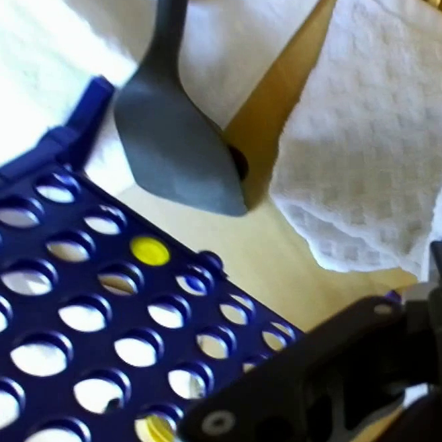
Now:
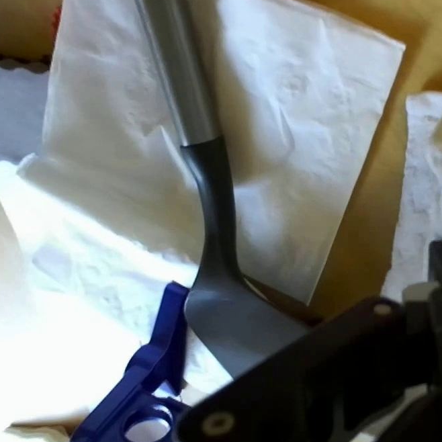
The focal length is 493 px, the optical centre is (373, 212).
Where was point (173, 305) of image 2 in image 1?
[97, 98]
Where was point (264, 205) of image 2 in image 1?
[211, 29]
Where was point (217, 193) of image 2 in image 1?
[176, 2]
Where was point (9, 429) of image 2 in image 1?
out of view
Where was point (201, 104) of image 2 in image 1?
out of view
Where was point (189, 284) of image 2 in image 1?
[122, 81]
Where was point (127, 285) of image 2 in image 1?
[50, 66]
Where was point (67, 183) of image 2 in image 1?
out of view
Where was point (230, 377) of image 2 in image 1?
[132, 176]
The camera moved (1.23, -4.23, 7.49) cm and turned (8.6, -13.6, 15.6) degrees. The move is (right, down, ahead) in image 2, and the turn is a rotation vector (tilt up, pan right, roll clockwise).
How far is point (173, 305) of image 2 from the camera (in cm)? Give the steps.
In image 1: (97, 98)
Lens distortion: small
With the camera's turn undone = (97, 98) rotated by (-8.6, 13.6, -15.6) degrees = (228, 235)
Parallax in y = 235 - 305 = -70 px
Pixels from centre = 235 - 212 = 23 px
Depth = (focal length * move down - pixels from centre * move ahead) / parallax = (493 * (-4.23) - 23 * 7.49) / (-70) = (-2085.39 - 172.27) / (-70) = -2257.66 / (-70) = 32.3 cm
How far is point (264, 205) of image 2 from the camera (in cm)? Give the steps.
In image 1: (211, 29)
Lens distortion: small
With the camera's turn undone = (211, 29) rotated by (-8.6, 13.6, -15.6) degrees = (307, 146)
Parallax in y = 146 - 205 = -59 px
Pixels from centre = 146 - 212 = -66 px
Depth = (focal length * move down - pixels from centre * move ahead) / parallax = (493 * (-4.23) - (-66) * 7.49) / (-59) = (-2085.39 - (-494.34)) / (-59) = -1591.05 / (-59) = 27.0 cm
